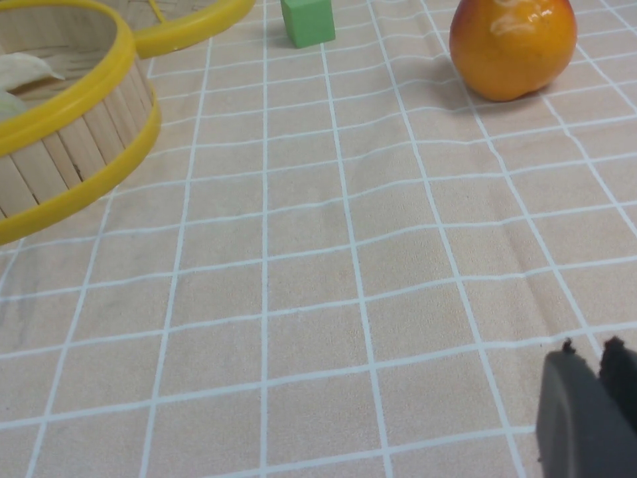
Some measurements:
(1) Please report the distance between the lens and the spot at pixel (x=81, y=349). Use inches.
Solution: The camera is 12 inches from the spot at pixel (x=81, y=349).
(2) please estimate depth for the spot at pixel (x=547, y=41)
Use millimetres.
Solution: 361 millimetres, roughly.
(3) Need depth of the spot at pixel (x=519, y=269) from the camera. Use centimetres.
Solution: About 29 centimetres from the camera.
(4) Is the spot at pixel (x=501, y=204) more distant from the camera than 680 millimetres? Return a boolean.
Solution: false
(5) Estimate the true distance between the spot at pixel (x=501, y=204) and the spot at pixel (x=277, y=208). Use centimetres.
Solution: The distance is about 13 centimetres.
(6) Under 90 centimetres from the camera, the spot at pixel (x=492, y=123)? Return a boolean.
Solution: true
